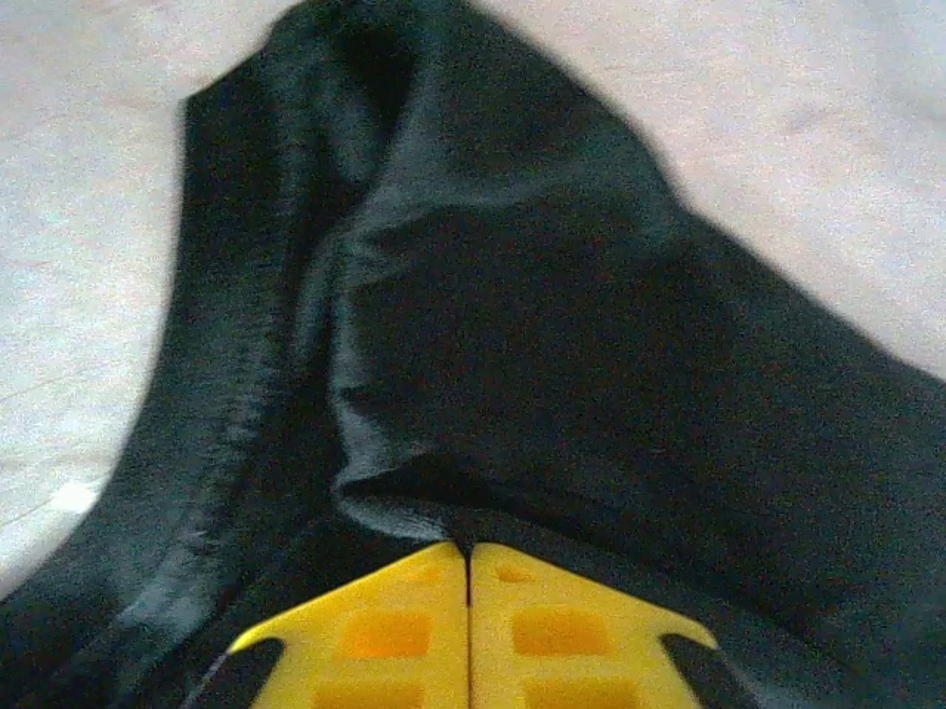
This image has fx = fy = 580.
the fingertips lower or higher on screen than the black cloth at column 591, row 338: lower
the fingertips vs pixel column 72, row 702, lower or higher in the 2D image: higher
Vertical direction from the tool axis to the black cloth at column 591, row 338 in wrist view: up
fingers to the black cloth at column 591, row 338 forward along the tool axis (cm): 5.5
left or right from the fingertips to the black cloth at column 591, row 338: right
